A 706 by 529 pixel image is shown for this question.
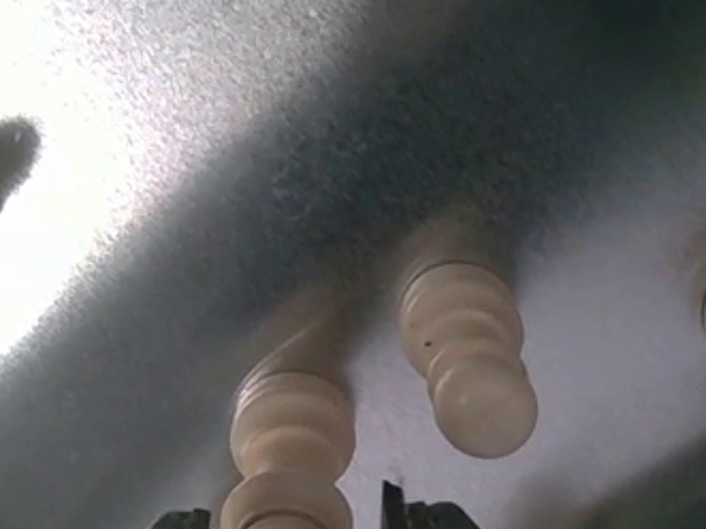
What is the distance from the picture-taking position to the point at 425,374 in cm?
11.8

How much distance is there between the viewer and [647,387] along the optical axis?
0.131 m

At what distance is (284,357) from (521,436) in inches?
1.56

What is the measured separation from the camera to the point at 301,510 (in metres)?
0.104

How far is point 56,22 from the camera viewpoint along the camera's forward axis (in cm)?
11.1

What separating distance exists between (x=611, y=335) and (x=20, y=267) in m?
0.082

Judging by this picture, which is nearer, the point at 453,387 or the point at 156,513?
the point at 453,387

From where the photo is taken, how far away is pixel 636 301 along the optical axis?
127mm

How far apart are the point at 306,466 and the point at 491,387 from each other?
0.095ft

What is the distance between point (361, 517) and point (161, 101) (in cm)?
6.8

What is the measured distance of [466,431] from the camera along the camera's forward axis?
0.332ft

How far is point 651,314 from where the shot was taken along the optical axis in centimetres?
12.7

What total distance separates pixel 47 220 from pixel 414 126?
5.0cm

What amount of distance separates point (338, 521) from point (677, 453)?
5.6cm

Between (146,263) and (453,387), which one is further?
(146,263)

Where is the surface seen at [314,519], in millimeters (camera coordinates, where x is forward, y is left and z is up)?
(103, 4, -28)

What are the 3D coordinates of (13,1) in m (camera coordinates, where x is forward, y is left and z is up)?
(0.110, 0.042, 0.033)

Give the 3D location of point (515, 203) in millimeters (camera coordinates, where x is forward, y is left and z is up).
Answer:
(121, -21, 8)

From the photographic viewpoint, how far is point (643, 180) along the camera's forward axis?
121mm

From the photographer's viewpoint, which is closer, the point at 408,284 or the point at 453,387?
the point at 453,387

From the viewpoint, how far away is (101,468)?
134 millimetres
